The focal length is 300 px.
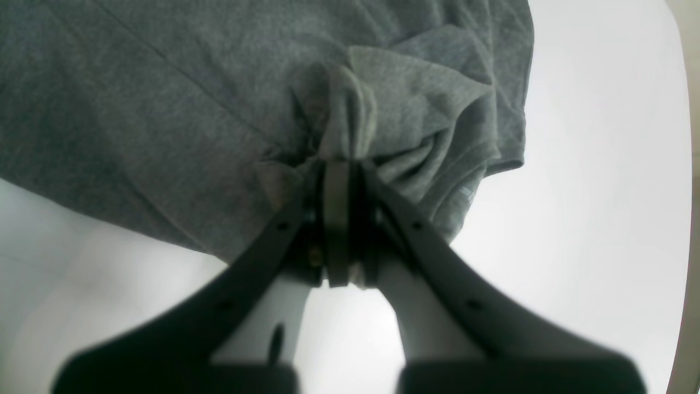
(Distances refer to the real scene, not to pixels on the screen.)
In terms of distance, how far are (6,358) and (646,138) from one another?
60.8 cm

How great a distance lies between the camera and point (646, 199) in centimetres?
34.5

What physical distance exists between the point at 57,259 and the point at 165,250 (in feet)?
0.196

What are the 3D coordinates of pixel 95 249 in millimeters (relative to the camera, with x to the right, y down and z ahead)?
(-160, 32, 186)

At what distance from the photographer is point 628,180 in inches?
13.32

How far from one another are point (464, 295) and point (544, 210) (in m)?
0.291

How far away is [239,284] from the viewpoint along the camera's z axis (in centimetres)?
6.3

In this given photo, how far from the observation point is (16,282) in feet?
0.570

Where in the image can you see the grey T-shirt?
[164,110]

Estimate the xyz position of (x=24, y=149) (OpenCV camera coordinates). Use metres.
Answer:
(-0.181, -0.027, 0.163)

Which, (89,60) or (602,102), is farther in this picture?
(602,102)

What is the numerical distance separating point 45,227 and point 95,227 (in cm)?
2.7

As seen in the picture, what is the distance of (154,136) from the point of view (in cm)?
15.4

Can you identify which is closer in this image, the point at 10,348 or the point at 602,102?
the point at 10,348

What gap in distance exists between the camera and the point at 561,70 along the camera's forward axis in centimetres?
32.4

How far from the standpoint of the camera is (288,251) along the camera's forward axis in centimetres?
7.7

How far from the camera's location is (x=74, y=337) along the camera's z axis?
0.590 feet

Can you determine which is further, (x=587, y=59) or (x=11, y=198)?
(x=587, y=59)
